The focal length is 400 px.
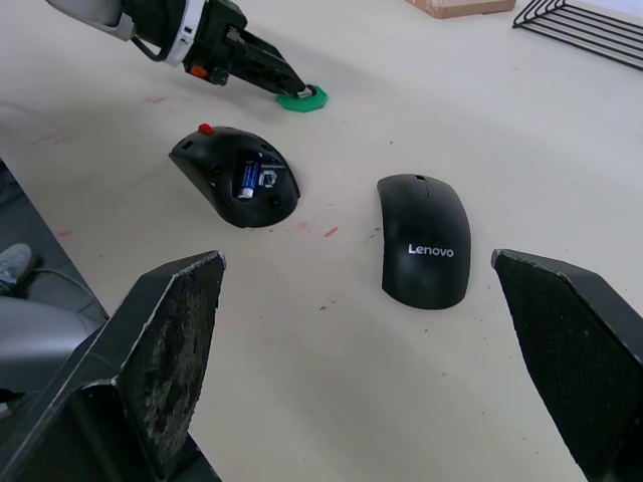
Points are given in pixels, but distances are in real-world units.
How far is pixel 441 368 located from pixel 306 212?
136 mm

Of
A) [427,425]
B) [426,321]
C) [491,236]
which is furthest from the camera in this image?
[491,236]

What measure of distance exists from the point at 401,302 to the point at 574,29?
1.808 ft

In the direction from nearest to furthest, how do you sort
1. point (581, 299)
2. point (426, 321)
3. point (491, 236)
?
point (581, 299)
point (426, 321)
point (491, 236)

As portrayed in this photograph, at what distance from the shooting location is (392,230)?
0.787ft

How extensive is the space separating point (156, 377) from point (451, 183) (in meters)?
0.283

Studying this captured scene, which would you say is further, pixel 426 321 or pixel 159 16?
pixel 159 16

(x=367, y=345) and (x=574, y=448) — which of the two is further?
(x=367, y=345)

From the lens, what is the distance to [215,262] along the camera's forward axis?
0.322 ft

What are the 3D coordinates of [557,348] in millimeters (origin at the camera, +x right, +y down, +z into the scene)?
(46, 22, 75)

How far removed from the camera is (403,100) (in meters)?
0.391

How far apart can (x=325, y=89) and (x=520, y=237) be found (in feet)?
0.779

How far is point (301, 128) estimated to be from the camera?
34.9 cm

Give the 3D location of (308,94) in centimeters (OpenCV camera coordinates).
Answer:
(-1.3, -13.4, 36.9)

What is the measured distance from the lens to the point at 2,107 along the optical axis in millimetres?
353

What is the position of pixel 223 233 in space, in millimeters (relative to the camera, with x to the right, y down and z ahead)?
(-67, -3, 265)

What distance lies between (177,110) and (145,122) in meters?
0.030

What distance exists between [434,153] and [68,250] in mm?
283

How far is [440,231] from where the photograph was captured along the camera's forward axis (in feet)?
0.772

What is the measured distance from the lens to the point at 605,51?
1.640 ft

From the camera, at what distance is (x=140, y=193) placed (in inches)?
11.29

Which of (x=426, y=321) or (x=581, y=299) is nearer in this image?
(x=581, y=299)

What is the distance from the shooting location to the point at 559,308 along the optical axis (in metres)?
0.075
